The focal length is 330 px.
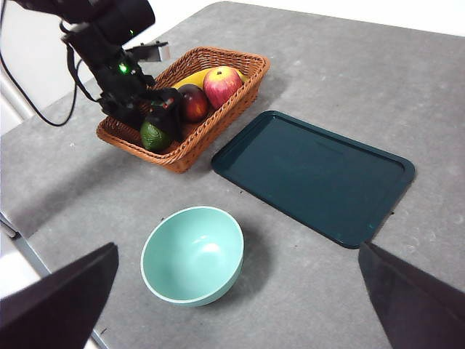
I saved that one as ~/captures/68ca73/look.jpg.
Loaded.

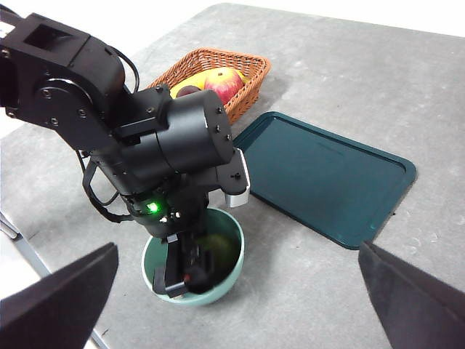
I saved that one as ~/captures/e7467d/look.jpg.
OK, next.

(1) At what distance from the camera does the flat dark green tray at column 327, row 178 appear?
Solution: 46.9 cm
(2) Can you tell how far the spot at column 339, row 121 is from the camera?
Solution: 54.4 cm
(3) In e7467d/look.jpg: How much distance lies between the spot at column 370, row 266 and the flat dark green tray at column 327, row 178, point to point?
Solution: 36.8 cm
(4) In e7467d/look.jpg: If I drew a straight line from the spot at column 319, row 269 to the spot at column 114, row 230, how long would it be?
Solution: 29.7 cm
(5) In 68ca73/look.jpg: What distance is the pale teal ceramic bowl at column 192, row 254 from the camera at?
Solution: 42.4 cm
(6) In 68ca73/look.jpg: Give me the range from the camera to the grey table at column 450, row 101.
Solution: 52.4 cm
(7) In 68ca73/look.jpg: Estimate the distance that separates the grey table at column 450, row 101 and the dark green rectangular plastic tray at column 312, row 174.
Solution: 26.2 cm
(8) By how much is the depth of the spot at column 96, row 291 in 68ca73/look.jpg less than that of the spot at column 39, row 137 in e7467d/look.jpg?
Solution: 58.4 cm
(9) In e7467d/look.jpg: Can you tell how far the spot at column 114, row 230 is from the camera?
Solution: 48.6 cm
